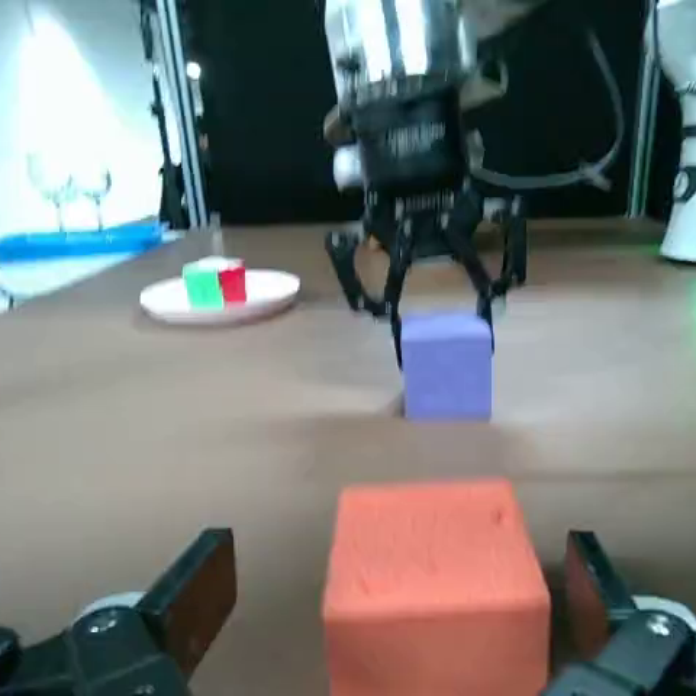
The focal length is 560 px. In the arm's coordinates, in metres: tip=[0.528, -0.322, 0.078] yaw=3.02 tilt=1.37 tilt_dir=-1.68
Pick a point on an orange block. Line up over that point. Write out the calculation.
Orange block: at (438, 582)
Spot straight below the gripper: (406, 574)
Offset right in the picture ≈ 0.009 m
Offset up in the picture ≈ -0.003 m
Picture right, in the arm's axes = (cos(yaw), sin(yaw)) = (cos(3.02), sin(3.02)) = (-0.993, 0.121)
Picture up, in the arm's axes = (-sin(yaw), cos(yaw)) = (-0.121, -0.993)
Move = offset right · picture right + offset up · picture up = 0.009 · (-0.993, 0.121) + (-0.003) · (-0.121, -0.993) = (-0.009, 0.004) m
Goal = tip + move = (0.528, -0.322) + (-0.009, 0.004) = (0.519, -0.318) m
Distance to move = √((-0.009)² + 0.004²) = 0.010 m
Lined up before moving (within 0.02 m)? 0.010 < 0.02, so yes
